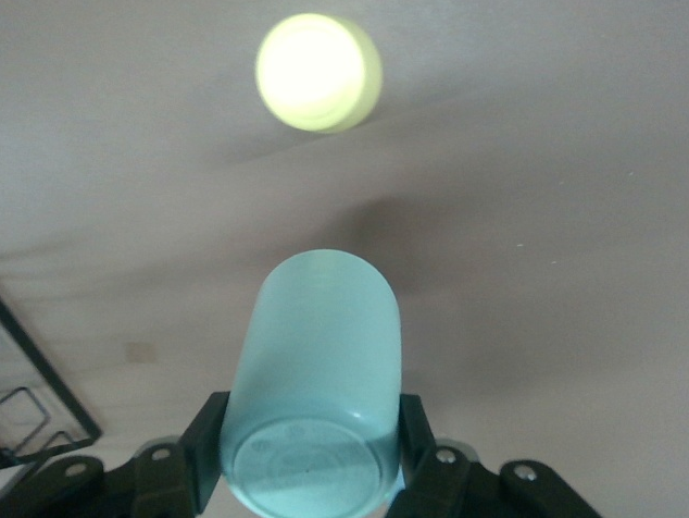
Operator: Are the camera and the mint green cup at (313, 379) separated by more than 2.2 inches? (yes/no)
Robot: yes
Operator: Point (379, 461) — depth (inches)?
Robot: 5.0 inches
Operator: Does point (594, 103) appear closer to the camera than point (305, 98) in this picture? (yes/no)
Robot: no
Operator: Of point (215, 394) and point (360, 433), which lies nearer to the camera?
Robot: point (360, 433)
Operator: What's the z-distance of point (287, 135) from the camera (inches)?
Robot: 12.4 inches
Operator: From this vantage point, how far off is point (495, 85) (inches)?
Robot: 11.5 inches
